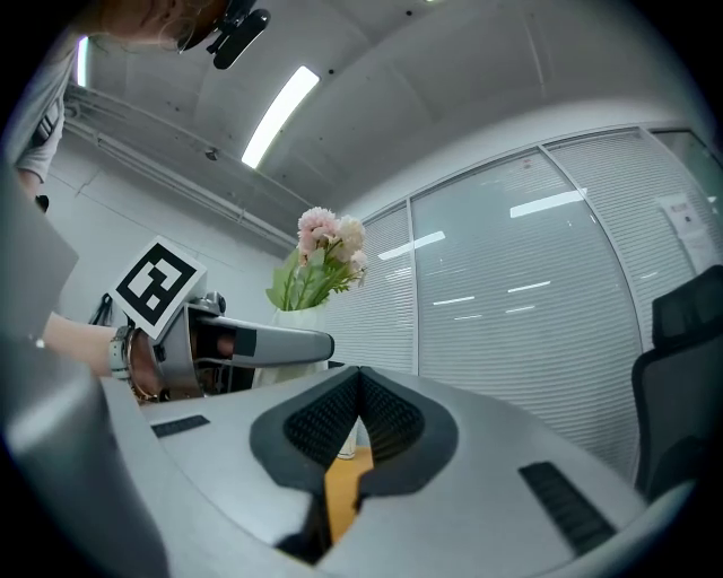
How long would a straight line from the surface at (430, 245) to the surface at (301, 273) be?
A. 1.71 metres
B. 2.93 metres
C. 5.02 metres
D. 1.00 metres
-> D
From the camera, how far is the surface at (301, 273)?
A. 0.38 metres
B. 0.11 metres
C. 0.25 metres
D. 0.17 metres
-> D
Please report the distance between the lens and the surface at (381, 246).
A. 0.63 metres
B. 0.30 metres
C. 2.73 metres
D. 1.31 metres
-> D
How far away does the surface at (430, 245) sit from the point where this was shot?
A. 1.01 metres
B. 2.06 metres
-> A
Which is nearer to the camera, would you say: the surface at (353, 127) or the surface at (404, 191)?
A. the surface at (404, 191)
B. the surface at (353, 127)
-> A
